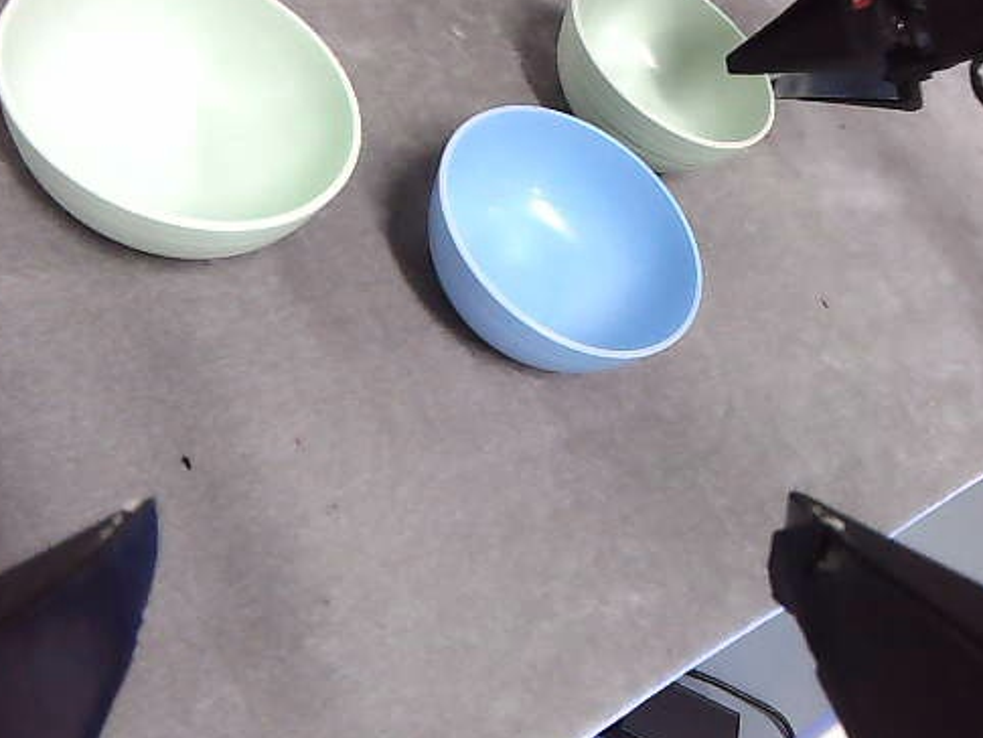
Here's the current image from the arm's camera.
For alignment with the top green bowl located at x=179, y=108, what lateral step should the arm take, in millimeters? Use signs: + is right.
-129

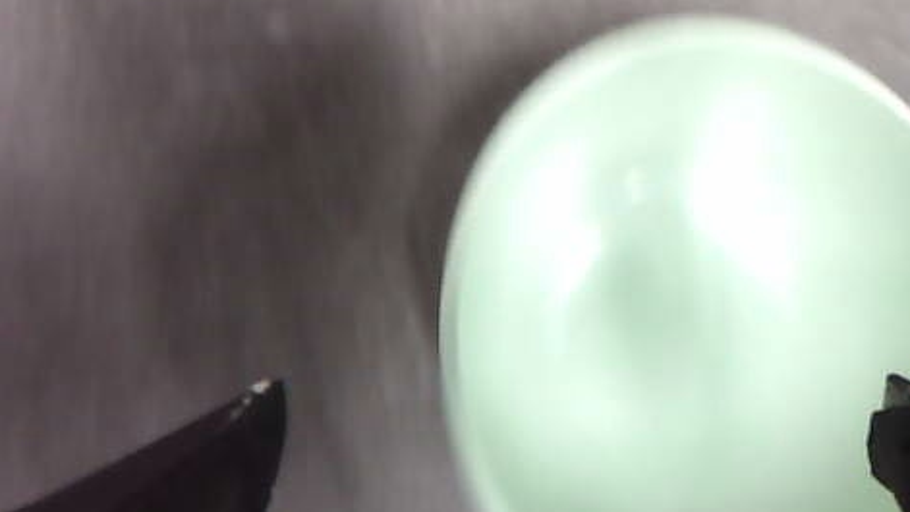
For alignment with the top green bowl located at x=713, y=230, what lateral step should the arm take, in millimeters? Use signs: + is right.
37

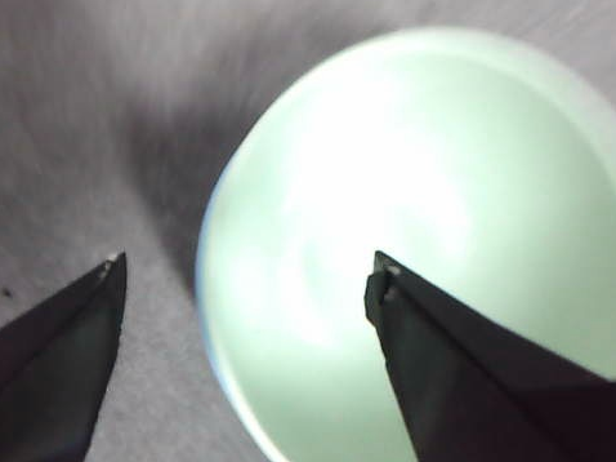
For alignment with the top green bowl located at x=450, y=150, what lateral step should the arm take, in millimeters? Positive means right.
79

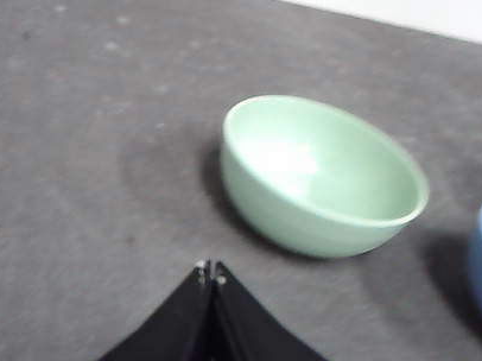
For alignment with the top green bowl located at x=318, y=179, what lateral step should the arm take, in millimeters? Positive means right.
81

